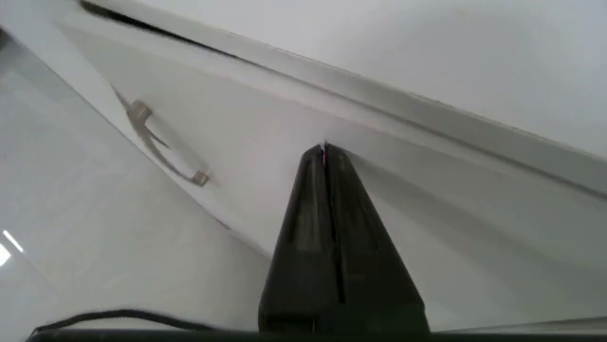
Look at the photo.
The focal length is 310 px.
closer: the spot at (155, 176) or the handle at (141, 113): the handle at (141, 113)
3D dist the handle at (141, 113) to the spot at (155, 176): 33.5 in
